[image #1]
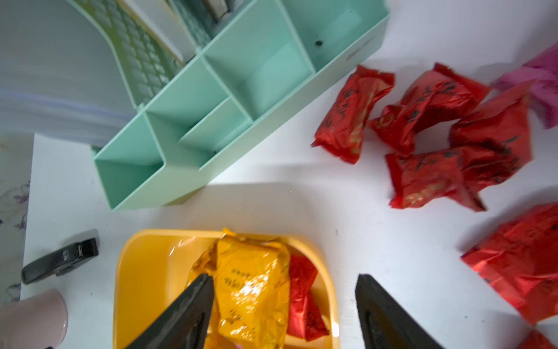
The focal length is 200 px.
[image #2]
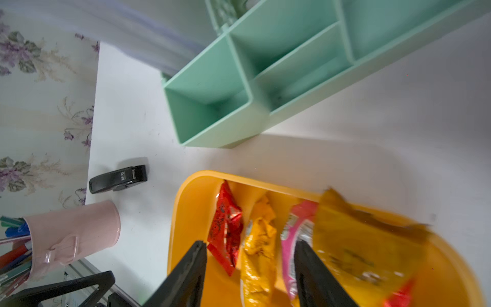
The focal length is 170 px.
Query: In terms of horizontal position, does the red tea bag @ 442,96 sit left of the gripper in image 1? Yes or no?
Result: no
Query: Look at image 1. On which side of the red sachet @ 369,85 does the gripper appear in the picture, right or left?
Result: left
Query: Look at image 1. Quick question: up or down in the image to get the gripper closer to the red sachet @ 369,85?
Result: up
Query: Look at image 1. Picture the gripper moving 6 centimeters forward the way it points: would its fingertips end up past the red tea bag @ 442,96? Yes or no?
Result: no
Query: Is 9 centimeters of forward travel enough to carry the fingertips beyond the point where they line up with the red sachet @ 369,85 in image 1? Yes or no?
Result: no
